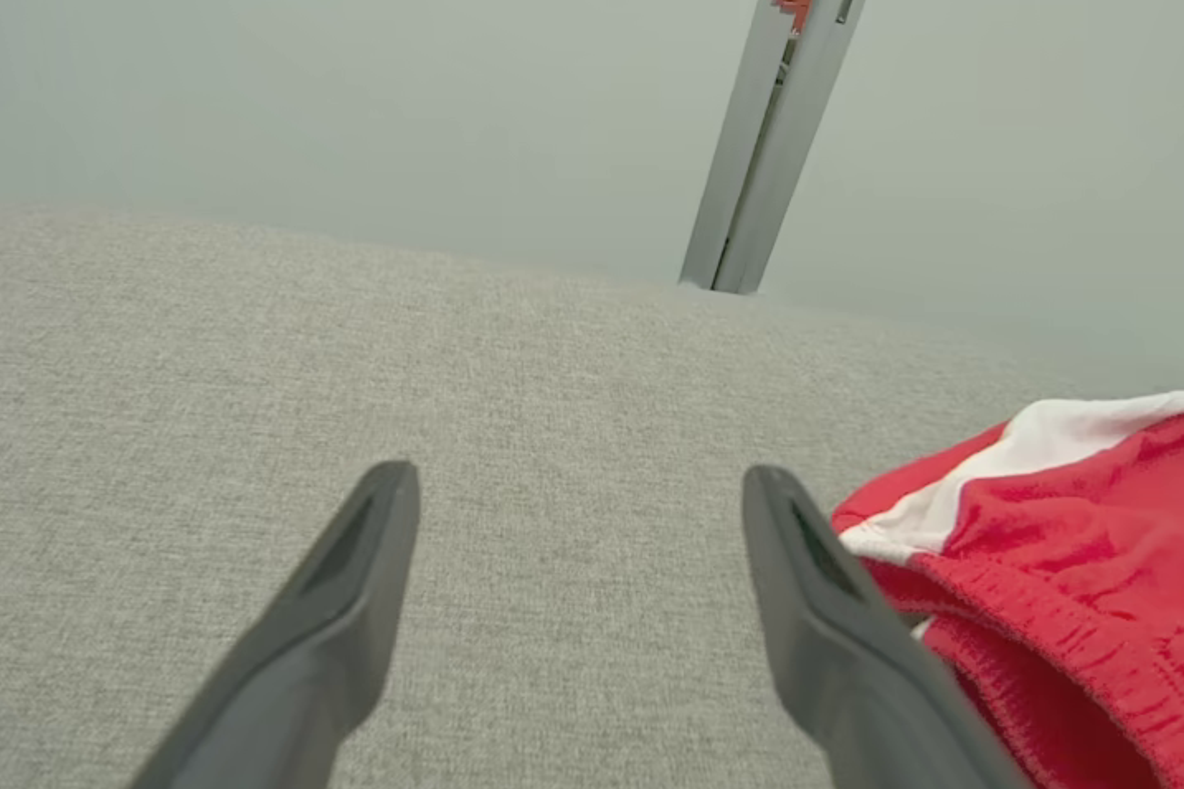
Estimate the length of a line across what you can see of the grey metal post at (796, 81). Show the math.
Actual span ≈ 7.8 cm
Endpoints: (741, 63), (832, 94)
Apparent span = √((832 - 741)² + (94 - 63)²) = 96 px
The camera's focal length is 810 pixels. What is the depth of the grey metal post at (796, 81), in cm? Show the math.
Depth = focal length × actual span / apparent span = 810 × 7.8 / 96 = 65.8 cm
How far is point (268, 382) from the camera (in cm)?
26.8
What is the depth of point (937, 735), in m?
0.068
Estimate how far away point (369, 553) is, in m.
0.087
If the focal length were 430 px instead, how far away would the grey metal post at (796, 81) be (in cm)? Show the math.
Depth = focal length × actual span / apparent span = 430 × 7.8 / 96 = 34.9 cm
